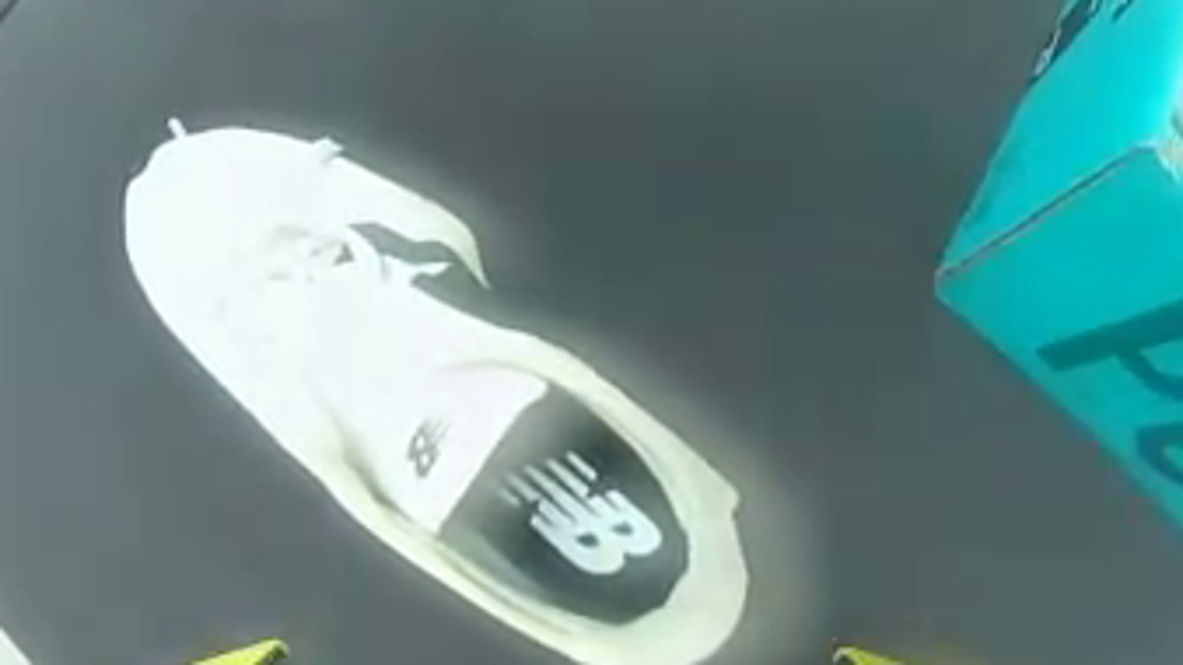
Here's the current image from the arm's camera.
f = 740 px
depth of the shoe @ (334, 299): 22 cm
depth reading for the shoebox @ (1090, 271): 20 cm
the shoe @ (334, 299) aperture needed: 7 cm
